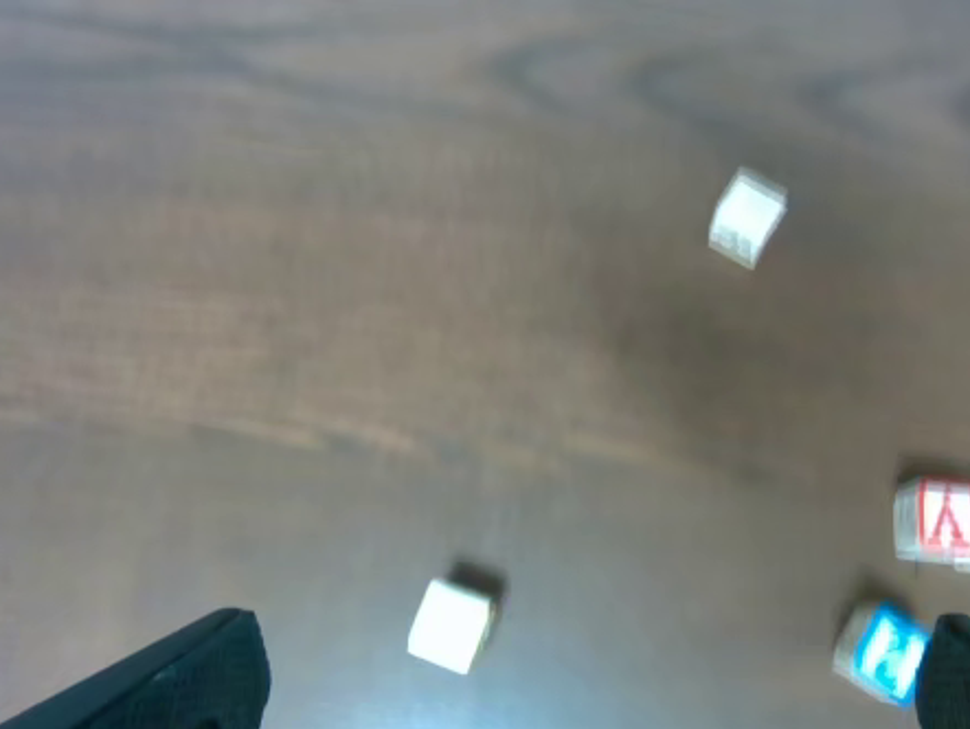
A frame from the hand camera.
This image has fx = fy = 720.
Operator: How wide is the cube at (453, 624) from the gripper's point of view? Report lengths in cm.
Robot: about 3.4 cm
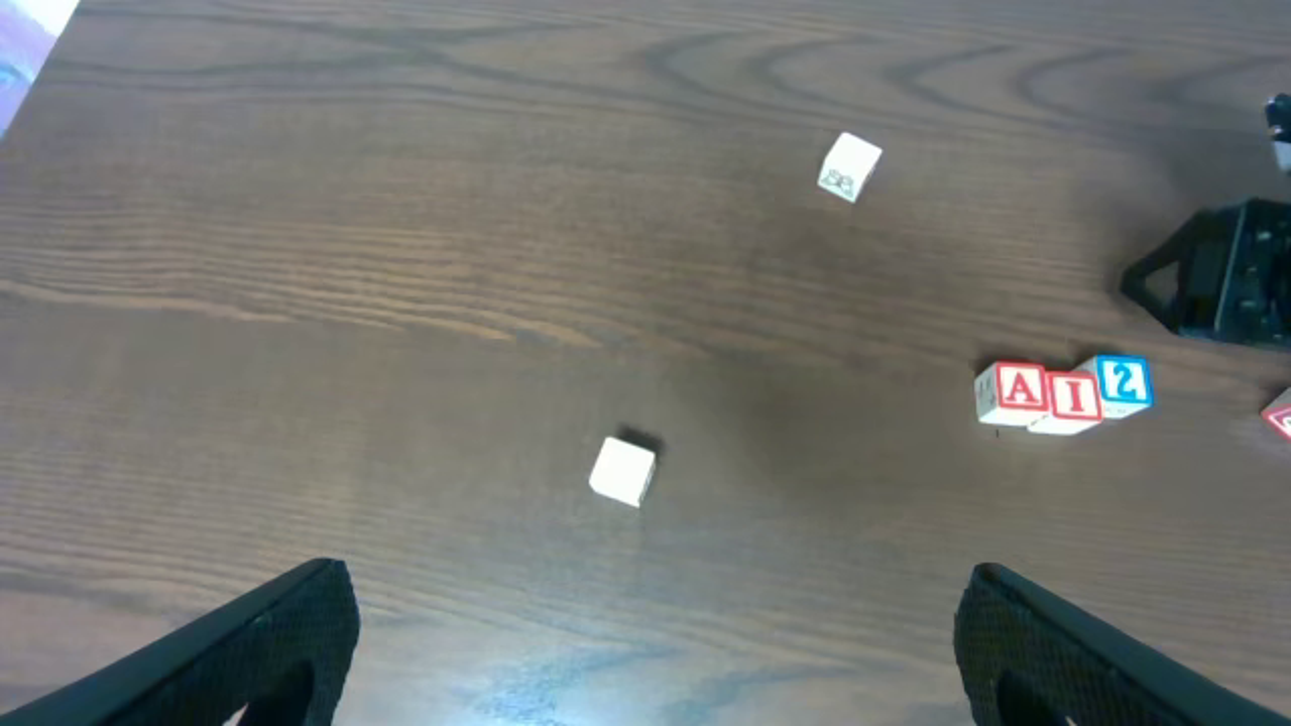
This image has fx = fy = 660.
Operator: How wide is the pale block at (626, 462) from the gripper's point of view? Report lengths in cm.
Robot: about 3.3 cm
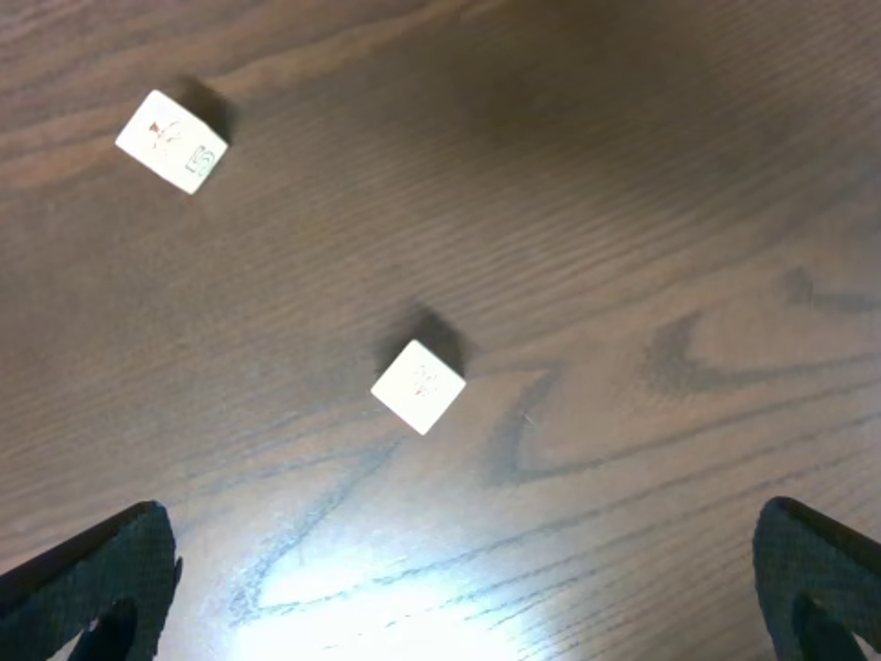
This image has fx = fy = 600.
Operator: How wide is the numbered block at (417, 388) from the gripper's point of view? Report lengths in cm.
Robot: about 3.0 cm
